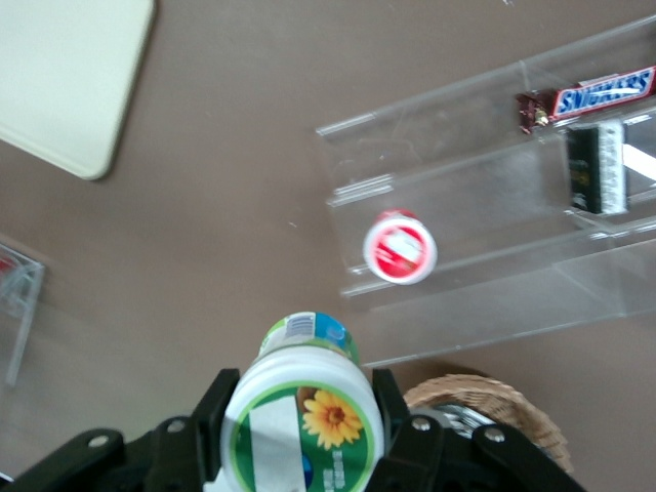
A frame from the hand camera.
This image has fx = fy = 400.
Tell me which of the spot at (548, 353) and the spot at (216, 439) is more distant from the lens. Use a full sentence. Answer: Out of the spot at (548, 353) and the spot at (216, 439), the one further from the camera is the spot at (548, 353).
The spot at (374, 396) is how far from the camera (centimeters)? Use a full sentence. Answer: The camera is separated from the spot at (374, 396) by 13.1 cm.
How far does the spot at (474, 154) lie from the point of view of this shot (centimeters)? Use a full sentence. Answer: The distance between the lens and the spot at (474, 154) is 45.9 cm.
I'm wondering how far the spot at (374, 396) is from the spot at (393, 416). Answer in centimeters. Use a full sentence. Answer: The spot at (393, 416) and the spot at (374, 396) sit about 2.0 cm from each other.
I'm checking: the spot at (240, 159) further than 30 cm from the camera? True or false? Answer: True
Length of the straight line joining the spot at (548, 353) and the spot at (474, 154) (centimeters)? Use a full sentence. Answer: The estimated distance from the spot at (474, 154) to the spot at (548, 353) is 26.9 cm.
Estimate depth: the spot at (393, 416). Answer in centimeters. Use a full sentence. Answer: The spot at (393, 416) sits 11.1 cm from the camera.
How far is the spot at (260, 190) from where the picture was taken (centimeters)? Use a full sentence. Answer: The range from the camera to the spot at (260, 190) is 50.7 cm.
